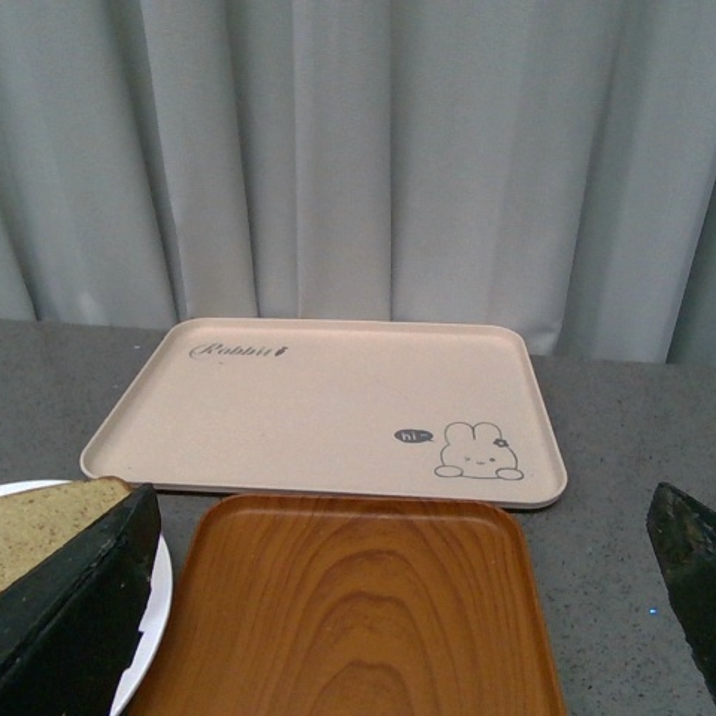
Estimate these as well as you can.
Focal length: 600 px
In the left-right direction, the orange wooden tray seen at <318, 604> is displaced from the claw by 1.0 inches to the left.
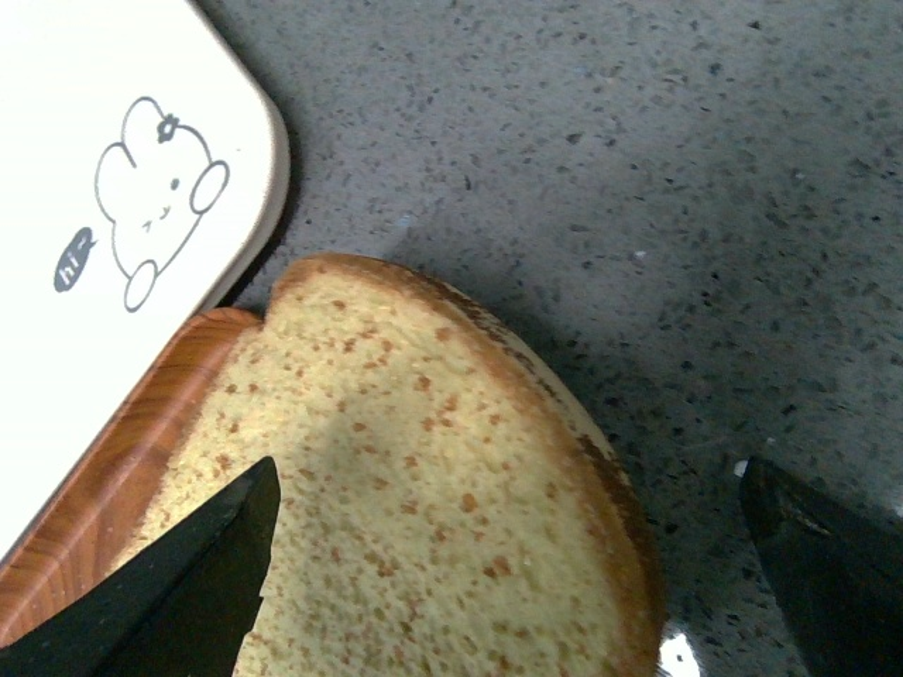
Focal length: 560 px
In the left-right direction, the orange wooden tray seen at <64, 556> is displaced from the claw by 6.1 inches to the left.
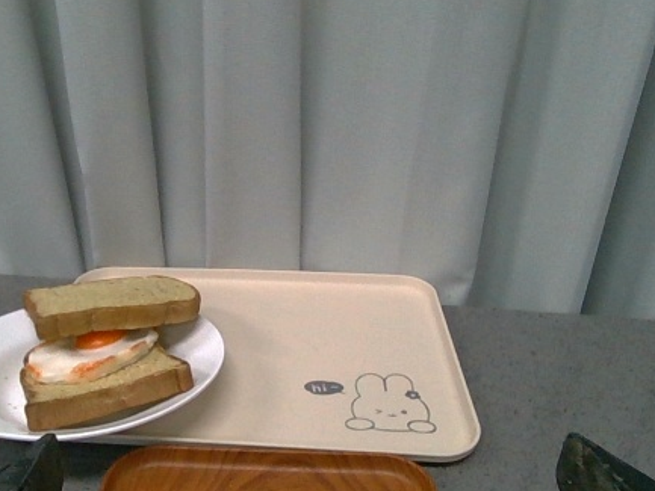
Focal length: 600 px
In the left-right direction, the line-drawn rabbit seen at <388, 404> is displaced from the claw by 4.0 inches to the right.
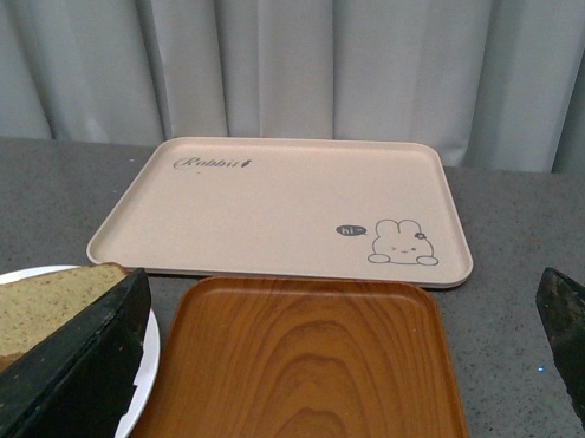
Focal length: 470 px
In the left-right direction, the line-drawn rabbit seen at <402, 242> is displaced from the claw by 4.0 inches to the right.
